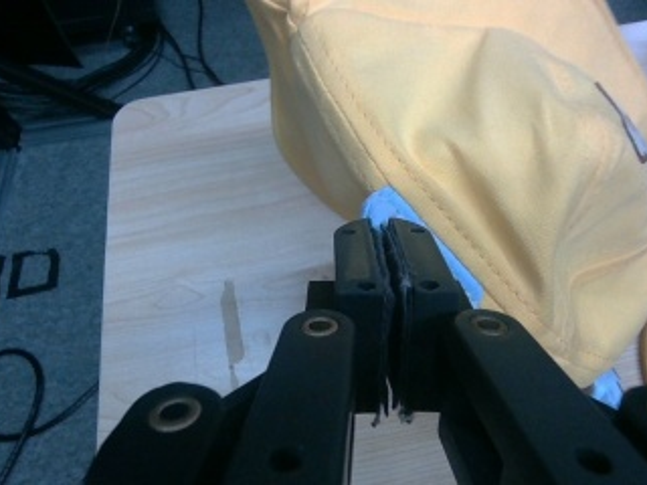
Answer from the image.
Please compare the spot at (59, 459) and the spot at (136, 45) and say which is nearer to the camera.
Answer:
In the comparison between the spot at (59, 459) and the spot at (136, 45), the closer to the camera is the spot at (59, 459).
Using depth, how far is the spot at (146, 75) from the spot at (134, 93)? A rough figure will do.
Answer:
From the spot at (146, 75) to the spot at (134, 93) it is 8 centimetres.
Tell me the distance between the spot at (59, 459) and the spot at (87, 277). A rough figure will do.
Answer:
Taking depth into account, the spot at (59, 459) and the spot at (87, 277) are 36 centimetres apart.
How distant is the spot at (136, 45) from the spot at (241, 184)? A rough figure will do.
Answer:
The spot at (136, 45) lies at a distance from the spot at (241, 184) of about 125 centimetres.
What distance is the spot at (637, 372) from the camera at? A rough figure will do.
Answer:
The estimated depth of the spot at (637, 372) from the camera is 25 centimetres.
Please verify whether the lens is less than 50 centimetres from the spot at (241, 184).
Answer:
Yes.
